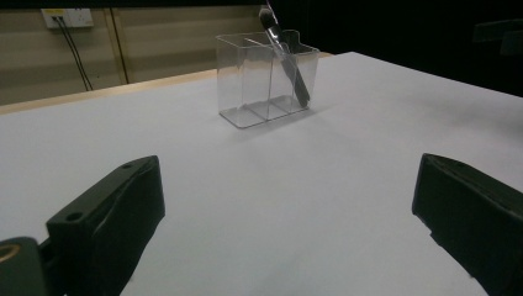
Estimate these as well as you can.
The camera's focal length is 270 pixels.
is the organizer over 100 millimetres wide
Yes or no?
yes

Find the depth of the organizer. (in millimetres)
317 millimetres

